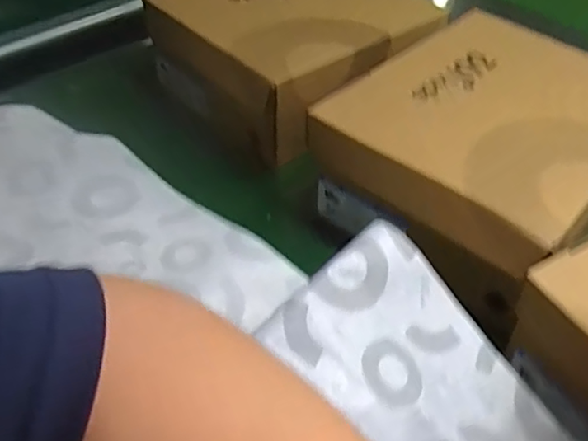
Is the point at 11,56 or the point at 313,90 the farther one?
the point at 11,56

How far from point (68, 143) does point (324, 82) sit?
0.259 meters

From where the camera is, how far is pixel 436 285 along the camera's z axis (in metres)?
0.344

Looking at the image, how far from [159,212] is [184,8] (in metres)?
0.337

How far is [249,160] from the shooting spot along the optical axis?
2.169 ft

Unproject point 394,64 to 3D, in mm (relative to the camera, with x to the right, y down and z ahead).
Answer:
(100, -155, 583)

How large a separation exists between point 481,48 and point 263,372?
50.1 cm

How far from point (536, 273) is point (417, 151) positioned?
15.6 cm

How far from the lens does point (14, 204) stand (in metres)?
0.466

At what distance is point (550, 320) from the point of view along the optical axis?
0.470 meters

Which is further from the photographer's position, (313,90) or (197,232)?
(313,90)

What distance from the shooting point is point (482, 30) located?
2.054 feet

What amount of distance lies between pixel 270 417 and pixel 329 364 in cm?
8.4

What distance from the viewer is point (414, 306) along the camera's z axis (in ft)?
1.094

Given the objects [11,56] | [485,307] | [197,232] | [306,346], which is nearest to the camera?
[306,346]

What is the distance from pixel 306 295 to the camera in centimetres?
31.1

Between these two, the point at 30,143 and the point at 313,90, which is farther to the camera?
the point at 313,90

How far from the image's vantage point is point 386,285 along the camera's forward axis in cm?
32.8

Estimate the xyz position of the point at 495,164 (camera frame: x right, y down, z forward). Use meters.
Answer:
(0.177, -0.049, 0.511)

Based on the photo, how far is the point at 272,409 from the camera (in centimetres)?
21.7

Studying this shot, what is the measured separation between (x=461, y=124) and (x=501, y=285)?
15.4 cm

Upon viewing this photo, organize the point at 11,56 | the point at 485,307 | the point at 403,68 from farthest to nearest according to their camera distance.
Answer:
the point at 11,56
the point at 403,68
the point at 485,307

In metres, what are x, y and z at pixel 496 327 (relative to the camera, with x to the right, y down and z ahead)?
(0.174, 0.092, 0.504)
